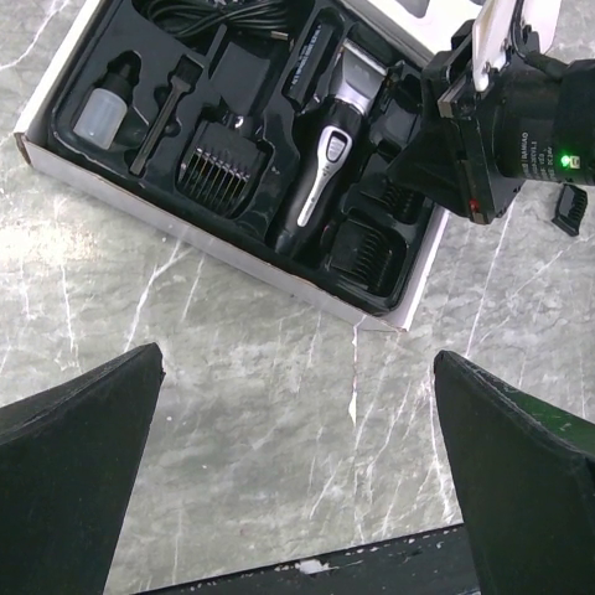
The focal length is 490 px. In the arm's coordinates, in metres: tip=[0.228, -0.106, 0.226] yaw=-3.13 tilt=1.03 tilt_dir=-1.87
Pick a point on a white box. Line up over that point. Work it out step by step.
White box: at (187, 231)
Where the gripper would land: (170, 344)
Gap right in the picture ≈ 0.002 m
Gap up in the picture ≈ 0.074 m
Picture right, in the arm's axes = (cos(yaw), sin(yaw)) = (cos(-3.13), sin(-3.13)) = (-1.000, -0.012)
Picture up, in the arm's axes = (-sin(yaw), cos(yaw)) = (0.012, -1.000)
Move = gap right × picture right + gap up × picture up = 0.002 × (-1.000, -0.012) + 0.074 × (0.012, -1.000) = (-0.001, -0.074) m
New position = tip + move = (0.228, -0.106) + (-0.001, -0.074) = (0.227, -0.180) m
Length of the move = √((-0.001)² + (-0.074)²) = 0.074 m
Lined up to begin with (within 0.02 m)? 0.074 ≥ 0.02, so no
